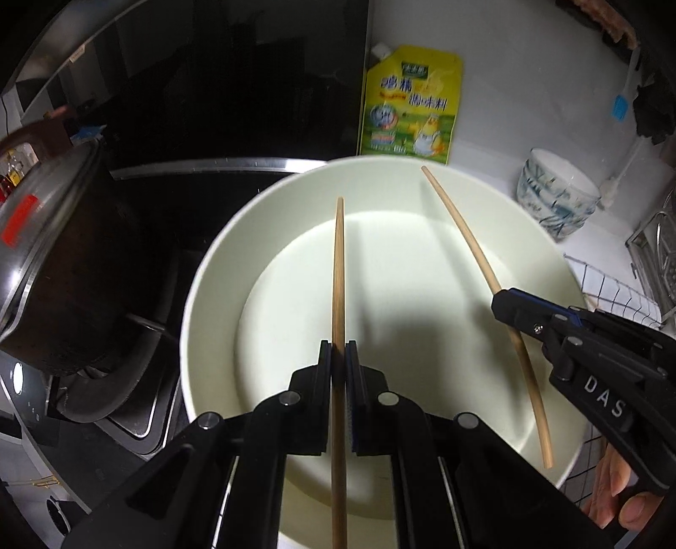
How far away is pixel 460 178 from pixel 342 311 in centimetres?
16.7

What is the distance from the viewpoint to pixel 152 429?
0.153 m

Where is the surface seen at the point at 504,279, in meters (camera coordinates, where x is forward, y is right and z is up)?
(0.215, 0.163, 0.004)

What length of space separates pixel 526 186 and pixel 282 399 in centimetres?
35.5

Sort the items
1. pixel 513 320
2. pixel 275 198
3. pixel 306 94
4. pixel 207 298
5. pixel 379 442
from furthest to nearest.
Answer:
pixel 306 94 → pixel 275 198 → pixel 207 298 → pixel 513 320 → pixel 379 442

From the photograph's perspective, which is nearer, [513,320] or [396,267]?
[513,320]

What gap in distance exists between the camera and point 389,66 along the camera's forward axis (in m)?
0.233

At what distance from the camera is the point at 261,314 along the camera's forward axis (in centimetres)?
18.9

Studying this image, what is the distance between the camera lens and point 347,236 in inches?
8.99

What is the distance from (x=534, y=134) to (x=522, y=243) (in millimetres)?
236

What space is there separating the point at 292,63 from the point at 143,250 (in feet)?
0.785

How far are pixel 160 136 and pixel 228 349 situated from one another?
362 millimetres

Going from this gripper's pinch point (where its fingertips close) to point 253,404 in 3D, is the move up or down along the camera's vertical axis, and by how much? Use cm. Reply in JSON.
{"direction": "down", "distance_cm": 4.7}

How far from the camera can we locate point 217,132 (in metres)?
0.284

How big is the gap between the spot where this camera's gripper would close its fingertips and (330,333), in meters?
0.055

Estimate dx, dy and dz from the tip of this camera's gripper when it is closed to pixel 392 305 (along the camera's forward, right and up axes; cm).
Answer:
(6.7, 4.3, 1.8)

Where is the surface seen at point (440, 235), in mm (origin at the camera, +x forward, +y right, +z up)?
(235, 100, 47)

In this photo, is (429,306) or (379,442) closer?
(379,442)

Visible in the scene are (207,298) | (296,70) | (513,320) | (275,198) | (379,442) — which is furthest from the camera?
(296,70)

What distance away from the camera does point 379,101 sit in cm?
26.9

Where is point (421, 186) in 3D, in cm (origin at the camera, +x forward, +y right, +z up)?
(22.0, 7.8, 9.0)

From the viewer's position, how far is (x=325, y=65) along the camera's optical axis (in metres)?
0.199

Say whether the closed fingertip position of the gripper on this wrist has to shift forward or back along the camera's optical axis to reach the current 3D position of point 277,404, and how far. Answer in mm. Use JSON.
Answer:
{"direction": "back", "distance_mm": 57}

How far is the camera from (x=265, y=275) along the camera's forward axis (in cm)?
20.6

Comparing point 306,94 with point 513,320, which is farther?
point 306,94

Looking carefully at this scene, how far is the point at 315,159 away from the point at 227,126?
13.0 centimetres

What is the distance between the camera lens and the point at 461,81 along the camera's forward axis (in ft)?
0.759
